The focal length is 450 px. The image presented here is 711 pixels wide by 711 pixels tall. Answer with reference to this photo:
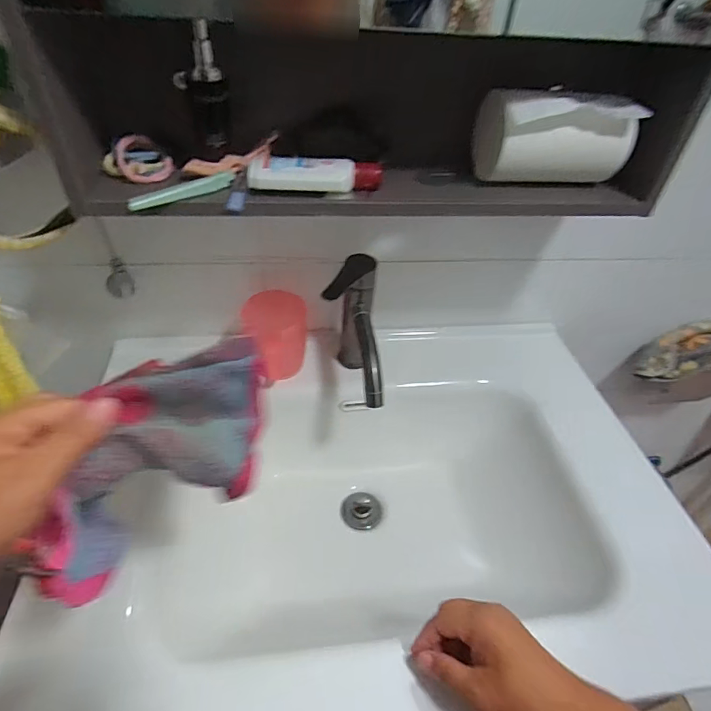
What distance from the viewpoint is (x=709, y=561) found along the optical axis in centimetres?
50.2

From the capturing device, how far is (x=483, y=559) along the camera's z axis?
2.166 ft

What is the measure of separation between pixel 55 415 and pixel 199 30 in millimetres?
364

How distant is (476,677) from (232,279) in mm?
542

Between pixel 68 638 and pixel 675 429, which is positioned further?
pixel 675 429

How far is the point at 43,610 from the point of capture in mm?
418

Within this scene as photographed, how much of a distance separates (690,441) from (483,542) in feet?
2.719

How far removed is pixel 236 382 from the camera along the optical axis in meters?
0.318

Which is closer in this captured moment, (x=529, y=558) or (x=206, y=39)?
(x=206, y=39)

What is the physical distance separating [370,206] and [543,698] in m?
0.450

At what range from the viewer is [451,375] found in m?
0.748

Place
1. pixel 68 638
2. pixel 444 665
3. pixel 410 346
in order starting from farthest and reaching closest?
pixel 410 346 → pixel 68 638 → pixel 444 665

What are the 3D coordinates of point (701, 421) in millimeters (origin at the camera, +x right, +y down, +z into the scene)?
(846, 162, 1105)

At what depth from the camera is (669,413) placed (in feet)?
3.689

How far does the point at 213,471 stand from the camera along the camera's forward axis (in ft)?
0.912

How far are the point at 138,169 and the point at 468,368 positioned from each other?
0.538 m

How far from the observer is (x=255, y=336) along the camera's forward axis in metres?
0.617

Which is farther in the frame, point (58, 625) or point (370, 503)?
point (370, 503)

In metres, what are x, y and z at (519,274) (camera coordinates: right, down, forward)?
(0.262, -0.130, 0.721)

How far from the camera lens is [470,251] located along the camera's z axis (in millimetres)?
717

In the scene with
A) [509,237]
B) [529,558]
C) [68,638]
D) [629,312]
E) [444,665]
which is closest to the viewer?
[444,665]

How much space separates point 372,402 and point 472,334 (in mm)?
289

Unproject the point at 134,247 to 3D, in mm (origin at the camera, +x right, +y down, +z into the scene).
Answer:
(-283, -139, 578)
